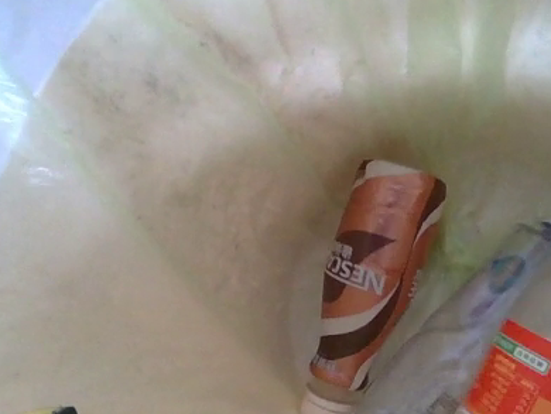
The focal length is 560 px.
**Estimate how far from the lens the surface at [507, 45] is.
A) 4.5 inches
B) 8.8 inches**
B

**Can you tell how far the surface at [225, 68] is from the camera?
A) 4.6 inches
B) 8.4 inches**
B

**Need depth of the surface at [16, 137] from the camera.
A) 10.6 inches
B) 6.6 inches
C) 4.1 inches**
B

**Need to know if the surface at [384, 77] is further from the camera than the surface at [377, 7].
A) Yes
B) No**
A

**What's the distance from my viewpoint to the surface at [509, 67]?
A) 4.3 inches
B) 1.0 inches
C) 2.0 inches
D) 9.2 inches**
D

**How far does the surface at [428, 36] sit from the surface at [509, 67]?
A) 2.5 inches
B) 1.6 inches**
B

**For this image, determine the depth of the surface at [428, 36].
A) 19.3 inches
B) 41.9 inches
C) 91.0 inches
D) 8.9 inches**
D

